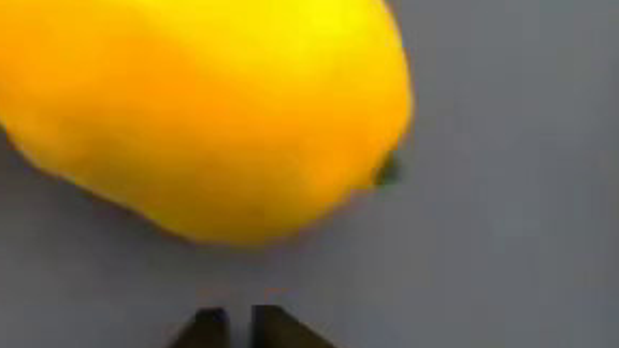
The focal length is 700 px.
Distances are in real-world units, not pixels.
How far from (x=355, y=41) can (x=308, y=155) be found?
0.014 metres

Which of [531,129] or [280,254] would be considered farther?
[531,129]

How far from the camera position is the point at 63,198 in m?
0.116

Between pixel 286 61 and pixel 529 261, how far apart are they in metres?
0.077

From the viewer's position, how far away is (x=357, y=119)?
86mm

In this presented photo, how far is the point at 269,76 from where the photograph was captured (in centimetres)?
7.8

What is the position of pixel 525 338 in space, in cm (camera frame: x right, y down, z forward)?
(3.7, 2.9, 12.9)

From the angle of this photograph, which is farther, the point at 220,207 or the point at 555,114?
the point at 555,114

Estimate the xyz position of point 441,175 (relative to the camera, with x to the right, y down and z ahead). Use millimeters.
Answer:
(24, 0, 139)

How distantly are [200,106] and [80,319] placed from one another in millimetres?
50

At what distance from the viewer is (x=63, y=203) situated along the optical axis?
4.56 inches

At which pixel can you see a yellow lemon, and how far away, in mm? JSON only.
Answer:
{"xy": [173, 35], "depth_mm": 74}

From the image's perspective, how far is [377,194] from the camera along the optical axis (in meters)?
0.134

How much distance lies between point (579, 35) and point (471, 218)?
5.3cm

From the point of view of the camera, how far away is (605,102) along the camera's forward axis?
158mm

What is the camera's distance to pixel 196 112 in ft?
0.253

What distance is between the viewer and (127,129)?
0.257 feet

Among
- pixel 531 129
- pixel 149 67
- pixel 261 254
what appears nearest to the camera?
pixel 149 67
